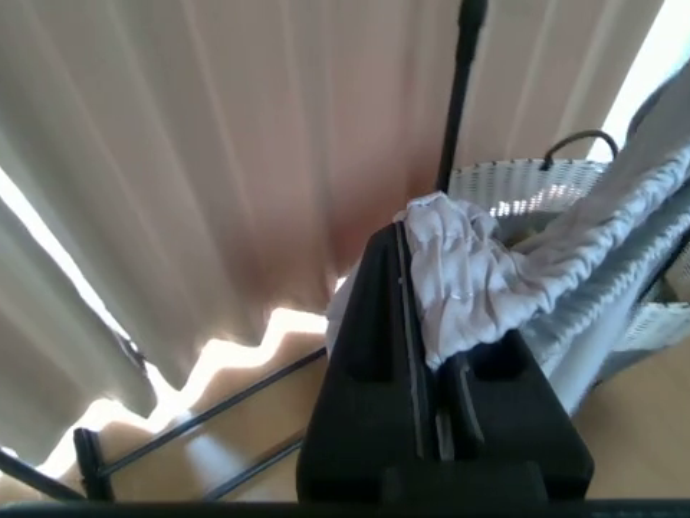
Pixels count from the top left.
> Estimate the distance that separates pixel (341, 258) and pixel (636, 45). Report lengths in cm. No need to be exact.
~92 cm
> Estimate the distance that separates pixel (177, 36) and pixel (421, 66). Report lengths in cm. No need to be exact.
~42 cm
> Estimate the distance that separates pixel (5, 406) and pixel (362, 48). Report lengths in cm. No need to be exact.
~85 cm
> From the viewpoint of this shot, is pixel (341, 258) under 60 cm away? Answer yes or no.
no
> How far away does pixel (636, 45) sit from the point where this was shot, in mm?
~1135 mm
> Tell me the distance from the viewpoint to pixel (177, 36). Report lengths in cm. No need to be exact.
~62 cm
